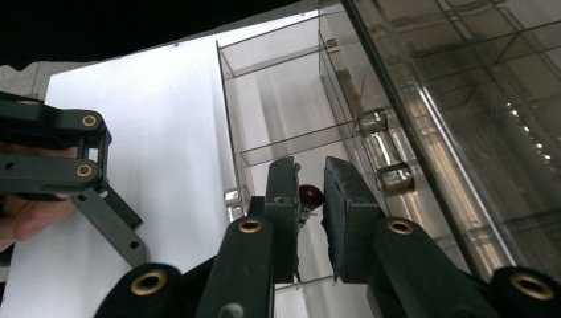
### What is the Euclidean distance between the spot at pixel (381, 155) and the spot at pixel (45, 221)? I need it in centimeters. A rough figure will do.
About 17 cm, straight-line.

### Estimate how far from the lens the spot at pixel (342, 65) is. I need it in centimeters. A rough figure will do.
Its depth is about 18 cm.

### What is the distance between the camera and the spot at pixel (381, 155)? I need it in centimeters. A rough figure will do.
Roughly 11 cm.

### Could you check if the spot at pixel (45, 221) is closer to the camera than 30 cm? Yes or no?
yes

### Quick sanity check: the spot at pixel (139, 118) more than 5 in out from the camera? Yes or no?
yes

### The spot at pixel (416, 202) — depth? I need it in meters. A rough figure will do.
Roughly 0.10 m.

